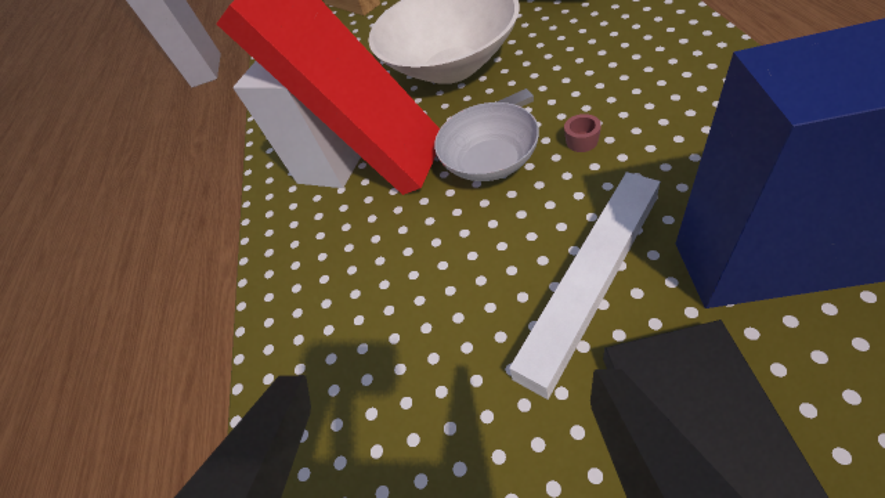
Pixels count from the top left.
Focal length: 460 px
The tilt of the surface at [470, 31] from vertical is 47°.
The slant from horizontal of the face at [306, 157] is 90°.
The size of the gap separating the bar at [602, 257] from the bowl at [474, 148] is 3.1 inches.
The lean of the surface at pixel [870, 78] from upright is 90°.
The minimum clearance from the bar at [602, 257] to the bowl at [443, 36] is 7.7 inches.
